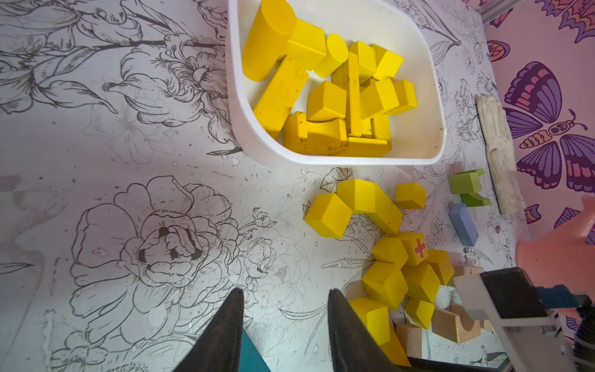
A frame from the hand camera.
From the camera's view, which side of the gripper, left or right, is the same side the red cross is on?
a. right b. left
a. right
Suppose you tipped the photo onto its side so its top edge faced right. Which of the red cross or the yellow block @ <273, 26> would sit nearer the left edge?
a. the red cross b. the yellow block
a. the red cross
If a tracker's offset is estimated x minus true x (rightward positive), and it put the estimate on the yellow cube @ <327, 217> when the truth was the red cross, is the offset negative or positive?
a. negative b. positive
a. negative
